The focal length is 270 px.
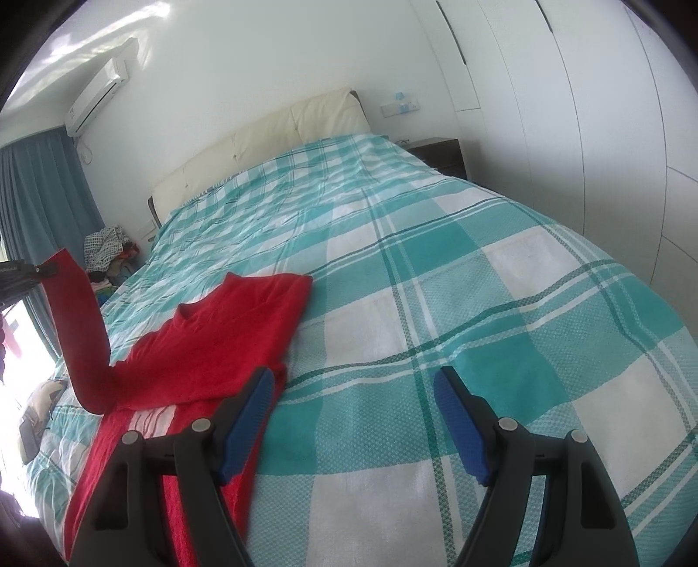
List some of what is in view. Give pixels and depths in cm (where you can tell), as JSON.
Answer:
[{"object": "sweater", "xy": [209, 336], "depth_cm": 32.2}, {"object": "lifted sleeve", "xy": [80, 331]}]

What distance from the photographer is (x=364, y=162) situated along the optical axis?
1006 mm

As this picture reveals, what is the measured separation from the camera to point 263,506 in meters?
0.133

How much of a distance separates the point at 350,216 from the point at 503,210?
0.923 ft

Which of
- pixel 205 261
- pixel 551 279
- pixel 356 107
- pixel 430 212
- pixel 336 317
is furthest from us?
pixel 356 107

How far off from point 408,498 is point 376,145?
136.4 cm

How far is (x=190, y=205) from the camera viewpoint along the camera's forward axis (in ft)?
4.707

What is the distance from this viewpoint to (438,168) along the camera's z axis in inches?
52.80

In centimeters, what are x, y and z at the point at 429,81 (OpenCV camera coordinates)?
(52.9, -150.1, 133.0)

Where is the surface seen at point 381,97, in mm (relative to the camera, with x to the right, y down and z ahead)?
(191, -1342, 1401)

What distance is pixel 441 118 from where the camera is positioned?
4.887ft

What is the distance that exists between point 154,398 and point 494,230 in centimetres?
44.8

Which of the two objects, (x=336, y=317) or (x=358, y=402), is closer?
(x=358, y=402)

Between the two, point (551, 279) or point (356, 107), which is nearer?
point (551, 279)

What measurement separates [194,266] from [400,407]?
2.587 feet

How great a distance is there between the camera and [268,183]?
50.69 inches

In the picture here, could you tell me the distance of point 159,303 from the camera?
0.567 meters

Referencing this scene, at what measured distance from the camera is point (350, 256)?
346mm
